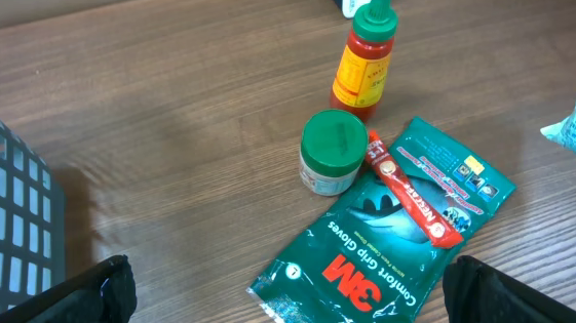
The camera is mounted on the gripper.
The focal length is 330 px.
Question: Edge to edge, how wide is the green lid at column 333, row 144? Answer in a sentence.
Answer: A gripper closing on the green lid at column 333, row 144 needs an opening of about 6.4cm.

